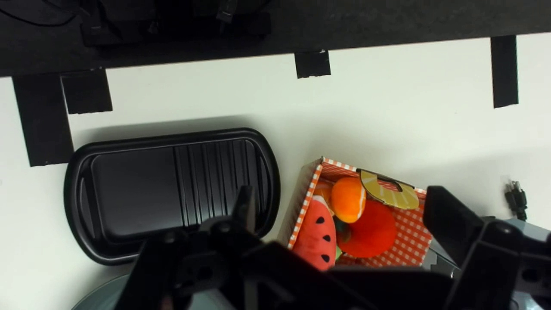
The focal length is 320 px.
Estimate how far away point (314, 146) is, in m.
0.46
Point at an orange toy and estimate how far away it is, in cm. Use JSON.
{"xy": [347, 200], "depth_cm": 37.9}
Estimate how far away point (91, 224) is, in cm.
38.9
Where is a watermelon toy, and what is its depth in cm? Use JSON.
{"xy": [318, 237], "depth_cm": 35.9}
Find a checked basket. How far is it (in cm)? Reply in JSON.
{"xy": [406, 245], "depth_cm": 40.8}
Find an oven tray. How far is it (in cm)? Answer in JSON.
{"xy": [138, 194], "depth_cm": 41.4}
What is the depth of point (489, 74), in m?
0.50
